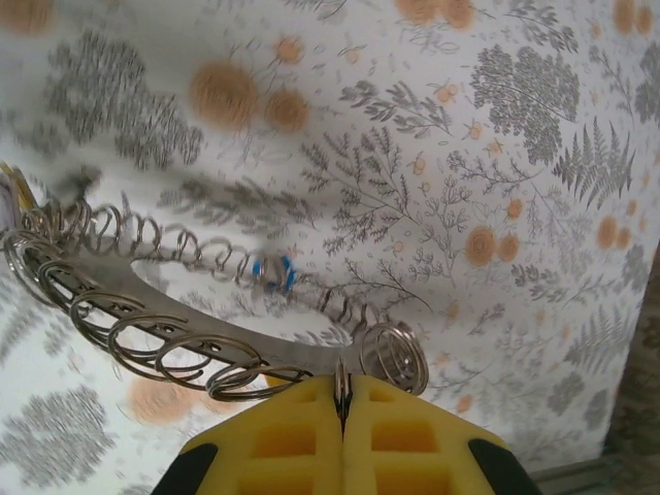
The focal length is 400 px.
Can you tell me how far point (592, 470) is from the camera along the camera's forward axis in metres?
0.56

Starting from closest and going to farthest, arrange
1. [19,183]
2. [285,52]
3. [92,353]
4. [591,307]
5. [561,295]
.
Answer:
[19,183] < [92,353] < [285,52] < [561,295] < [591,307]

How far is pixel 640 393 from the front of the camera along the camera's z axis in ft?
1.90

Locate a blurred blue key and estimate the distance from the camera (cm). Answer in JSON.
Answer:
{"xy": [273, 272], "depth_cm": 28.3}

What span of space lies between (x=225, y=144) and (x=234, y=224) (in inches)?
2.00

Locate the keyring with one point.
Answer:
(156,315)

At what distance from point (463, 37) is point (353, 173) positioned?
153mm

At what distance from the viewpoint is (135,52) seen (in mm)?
221

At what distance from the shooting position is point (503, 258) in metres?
0.40

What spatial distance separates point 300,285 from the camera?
295 millimetres

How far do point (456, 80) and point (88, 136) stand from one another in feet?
0.90

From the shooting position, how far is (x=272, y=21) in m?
0.25

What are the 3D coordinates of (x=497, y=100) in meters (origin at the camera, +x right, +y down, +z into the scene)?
(0.147, -0.133, 0.358)

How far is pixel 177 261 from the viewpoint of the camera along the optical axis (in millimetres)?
251

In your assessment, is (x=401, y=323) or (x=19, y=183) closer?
(x=19, y=183)

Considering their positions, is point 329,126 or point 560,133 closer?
point 329,126

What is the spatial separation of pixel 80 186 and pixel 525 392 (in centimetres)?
47.2

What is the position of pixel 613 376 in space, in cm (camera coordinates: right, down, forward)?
(38.6, 17.8, 54.9)

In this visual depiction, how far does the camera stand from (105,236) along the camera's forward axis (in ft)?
0.75
